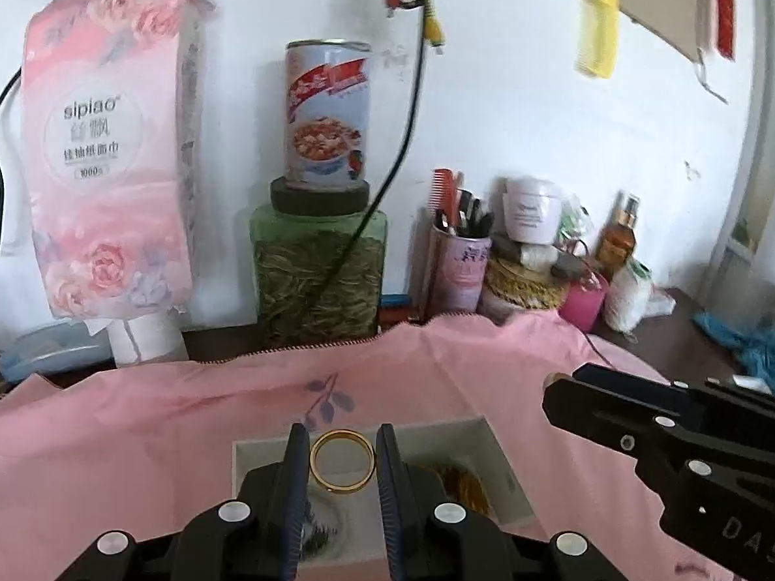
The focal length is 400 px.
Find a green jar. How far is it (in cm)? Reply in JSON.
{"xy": [299, 234], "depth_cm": 31.4}
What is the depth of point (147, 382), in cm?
30.9
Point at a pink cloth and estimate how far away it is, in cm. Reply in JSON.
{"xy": [132, 449], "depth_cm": 28.5}
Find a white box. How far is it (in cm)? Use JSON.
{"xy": [466, 443], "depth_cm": 29.2}
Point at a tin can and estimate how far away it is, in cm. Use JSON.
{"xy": [328, 87], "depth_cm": 24.2}
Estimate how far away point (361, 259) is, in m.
0.330
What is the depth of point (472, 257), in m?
0.385
